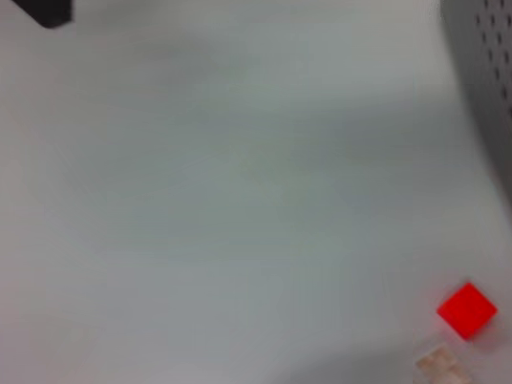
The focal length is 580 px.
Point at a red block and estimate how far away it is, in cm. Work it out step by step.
Location: (466, 308)
Edges: (451, 327), (484, 294)
Span in the image = √((484 − 451)² + (327 − 294)²) = 47 px
Actual span ≈ 1.9 cm
Depth = focal length × actual span ÷ span in the image = 580 × 1.9 ÷ 47 = 23.4 cm
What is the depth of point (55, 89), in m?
0.299
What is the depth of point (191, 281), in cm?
24.8
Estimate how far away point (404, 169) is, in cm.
27.1
